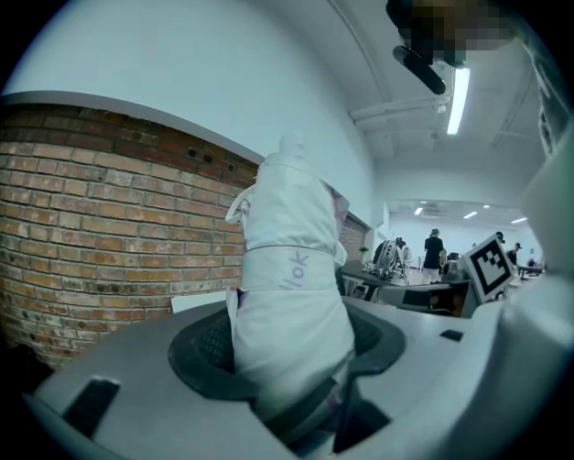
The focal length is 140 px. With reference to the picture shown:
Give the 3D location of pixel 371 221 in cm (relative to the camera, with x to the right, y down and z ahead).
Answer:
(172.9, -18.0, 258.0)

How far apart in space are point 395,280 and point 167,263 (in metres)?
1.718

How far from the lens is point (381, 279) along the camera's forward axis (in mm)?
1174

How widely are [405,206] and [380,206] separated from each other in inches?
96.37

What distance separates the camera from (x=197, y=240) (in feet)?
1.798

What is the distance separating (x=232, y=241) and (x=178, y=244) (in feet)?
0.853

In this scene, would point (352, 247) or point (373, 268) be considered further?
point (352, 247)

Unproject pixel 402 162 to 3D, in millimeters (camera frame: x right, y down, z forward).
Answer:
(2597, -1522, 2398)

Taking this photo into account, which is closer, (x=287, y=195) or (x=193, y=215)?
(x=287, y=195)

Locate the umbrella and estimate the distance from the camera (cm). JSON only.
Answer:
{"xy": [291, 269], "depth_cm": 7.4}

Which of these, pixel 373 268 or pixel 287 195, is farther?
pixel 373 268

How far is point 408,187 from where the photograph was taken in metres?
2.322

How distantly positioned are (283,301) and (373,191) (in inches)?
133.10

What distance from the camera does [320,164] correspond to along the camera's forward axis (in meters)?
0.972

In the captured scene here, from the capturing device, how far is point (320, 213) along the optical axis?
96mm

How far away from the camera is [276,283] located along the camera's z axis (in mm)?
72

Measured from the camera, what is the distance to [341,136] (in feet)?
4.107

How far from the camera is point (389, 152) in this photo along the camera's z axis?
239.3cm
